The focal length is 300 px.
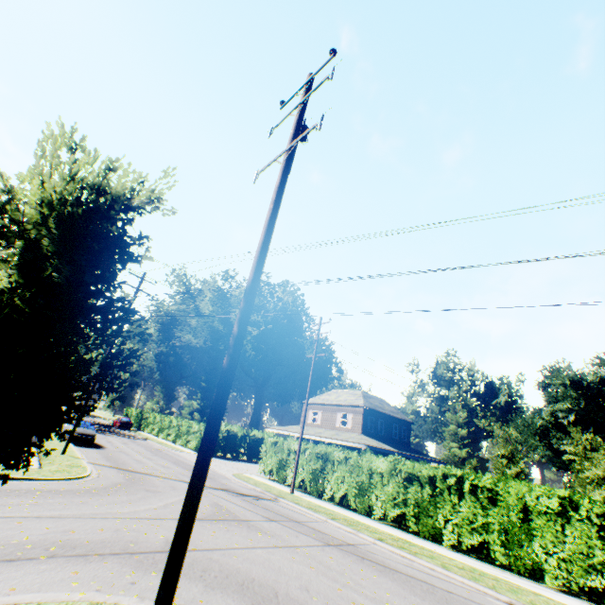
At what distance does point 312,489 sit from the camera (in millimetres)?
19469

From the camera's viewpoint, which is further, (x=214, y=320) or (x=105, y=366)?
(x=214, y=320)

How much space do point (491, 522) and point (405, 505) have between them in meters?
3.83

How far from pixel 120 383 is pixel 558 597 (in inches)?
577

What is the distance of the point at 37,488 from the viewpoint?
1066cm

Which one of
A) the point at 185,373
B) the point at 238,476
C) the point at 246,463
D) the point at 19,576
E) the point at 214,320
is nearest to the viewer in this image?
the point at 19,576

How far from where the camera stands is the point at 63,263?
13.8ft

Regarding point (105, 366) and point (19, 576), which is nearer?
point (105, 366)

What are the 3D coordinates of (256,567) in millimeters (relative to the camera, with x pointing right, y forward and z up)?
(-1183, 7809, -6845)

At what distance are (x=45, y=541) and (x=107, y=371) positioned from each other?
5.42 meters

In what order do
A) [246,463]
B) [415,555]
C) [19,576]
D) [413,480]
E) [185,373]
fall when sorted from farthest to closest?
[185,373]
[246,463]
[413,480]
[415,555]
[19,576]

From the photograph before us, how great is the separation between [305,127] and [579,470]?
120 feet

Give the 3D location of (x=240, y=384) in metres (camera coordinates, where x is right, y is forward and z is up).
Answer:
(-15.48, 75.62, -20.44)

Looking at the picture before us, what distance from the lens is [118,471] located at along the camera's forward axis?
16.1 metres

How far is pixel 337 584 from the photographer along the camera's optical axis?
775 cm

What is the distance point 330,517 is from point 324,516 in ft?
0.94

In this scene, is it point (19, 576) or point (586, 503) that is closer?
point (19, 576)

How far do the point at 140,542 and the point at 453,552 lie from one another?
12312mm

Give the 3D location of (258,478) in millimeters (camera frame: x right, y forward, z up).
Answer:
(-3229, 22219, -12949)

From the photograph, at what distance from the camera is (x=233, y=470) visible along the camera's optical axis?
79.6 ft

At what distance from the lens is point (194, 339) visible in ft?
211

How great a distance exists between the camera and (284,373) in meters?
64.2

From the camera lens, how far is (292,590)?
700cm
